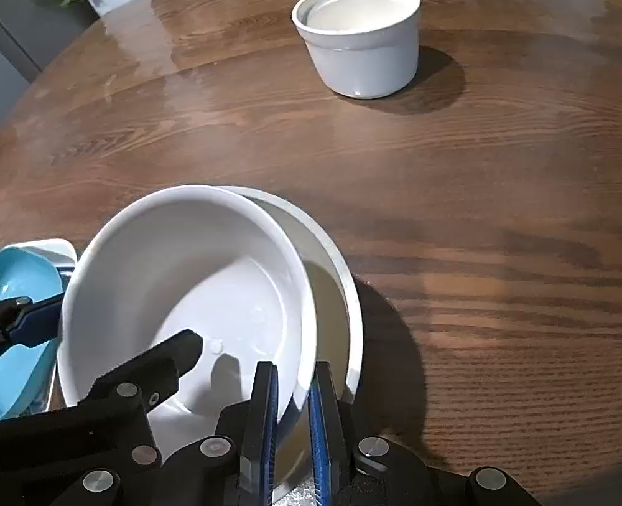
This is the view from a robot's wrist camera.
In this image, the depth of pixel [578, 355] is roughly 14.7 centimeters.
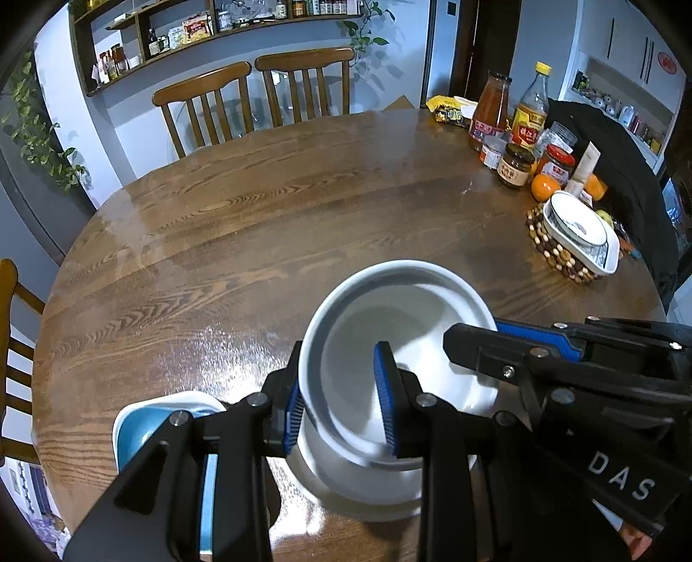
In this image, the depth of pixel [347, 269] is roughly 28.8 centimeters.
